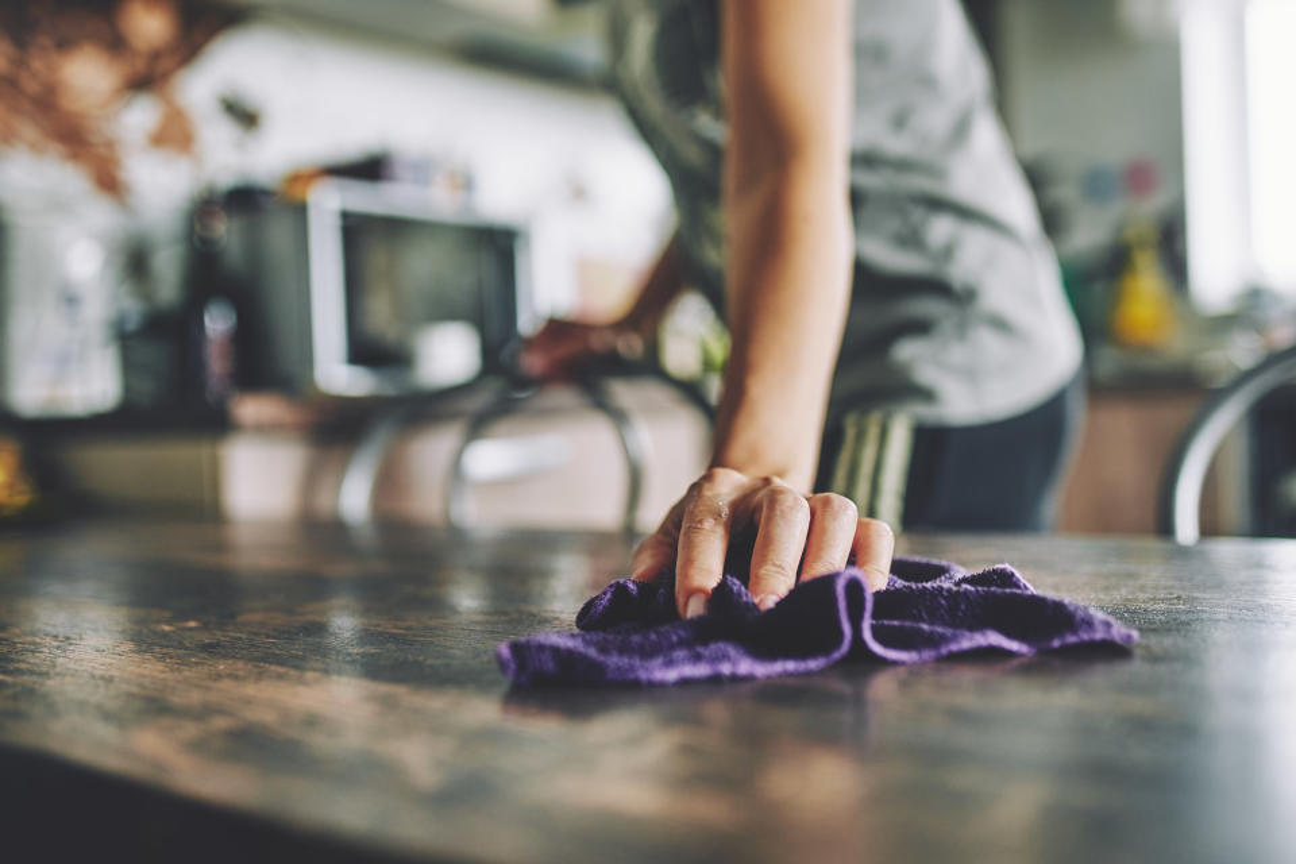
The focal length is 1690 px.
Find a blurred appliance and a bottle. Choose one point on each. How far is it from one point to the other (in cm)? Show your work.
Blurred appliance: at (377, 292), depth ≈ 235.8 cm
Bottle: at (1144, 293), depth ≈ 280.6 cm
Gap across the image ≈ 120.4 cm
Depth gap = 280.6 − 235.8 = 44.8 cm
Straight-line distance = √(gap across the image² + depth gap²) = √(120.4² + 44.8²) = 128.5 cm
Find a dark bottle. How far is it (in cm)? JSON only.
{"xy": [209, 312], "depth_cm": 197.1}
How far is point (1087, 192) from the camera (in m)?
2.971
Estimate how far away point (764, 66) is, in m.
1.065
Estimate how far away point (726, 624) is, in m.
0.817
